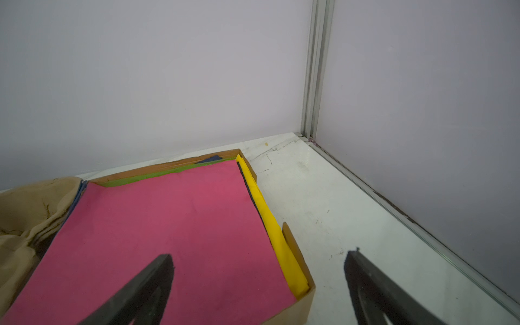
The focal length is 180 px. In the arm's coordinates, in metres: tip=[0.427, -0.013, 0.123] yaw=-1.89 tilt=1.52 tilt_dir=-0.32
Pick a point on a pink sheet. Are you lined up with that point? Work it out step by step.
Pink sheet: pixel (169, 231)
Spot straight below the gripper: (261, 318)
Gap right in the image ≈ -0.090 m
Gap up in the image ≈ 0.064 m
Image right, in the arm's axes = (cos(yaw), sin(yaw)) = (cos(-1.89), sin(-1.89)) = (-0.314, -0.949)
Image up, in the arm's axes = (-sin(yaw), cos(yaw)) = (0.949, -0.314)
Move = gap right * image right + gap up * image up = -0.090 * (-0.314, -0.949) + 0.064 * (0.949, -0.314) = (0.089, 0.065) m
New position = tip + move = (0.427, -0.013) + (0.089, 0.065) = (0.516, 0.052) m
Distance to move = sqrt(0.089^2 + 0.065^2) = 0.110 m
Lined up (within 0.02 m)? 0.110 >= 0.02, so no
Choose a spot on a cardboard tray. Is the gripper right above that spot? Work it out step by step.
Cardboard tray: pixel (292, 244)
Spot straight below the gripper: (261, 318)
Gap right in the image ≈ 0.029 m
Gap up in the image ≈ 0.050 m
Image right, in the arm's axes = (cos(yaw), sin(yaw)) = (cos(-1.89), sin(-1.89)) = (-0.314, -0.949)
Image up, in the arm's axes = (-sin(yaw), cos(yaw)) = (0.949, -0.314)
Move = gap right * image right + gap up * image up = 0.029 * (-0.314, -0.949) + 0.050 * (0.949, -0.314) = (0.038, -0.043) m
New position = tip + move = (0.427, -0.013) + (0.038, -0.043) = (0.465, -0.056) m
Distance to move = sqrt(0.038^2 + (-0.043)^2) = 0.057 m
Lined up (within 0.02 m)? 0.057 >= 0.02, so no
